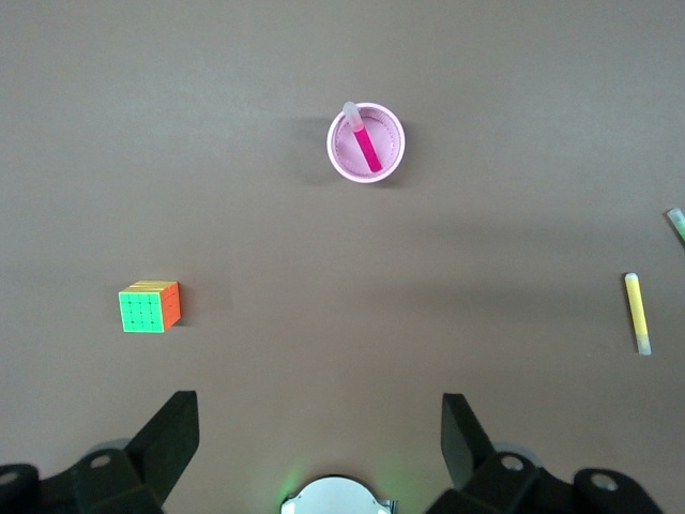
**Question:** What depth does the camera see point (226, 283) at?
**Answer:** The camera is 620 millimetres from point (226, 283).

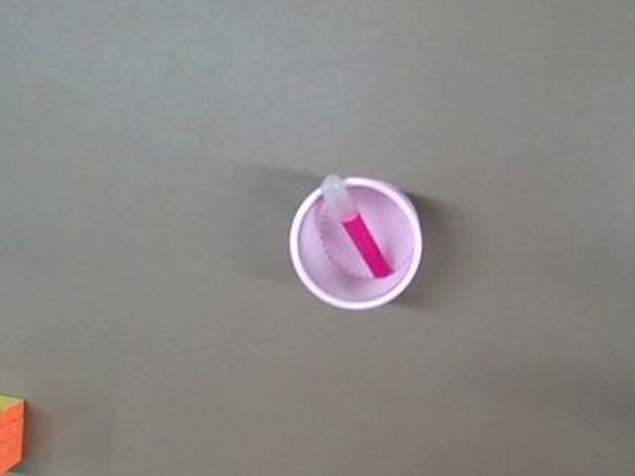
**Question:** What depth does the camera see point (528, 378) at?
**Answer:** The camera is 563 millimetres from point (528, 378).

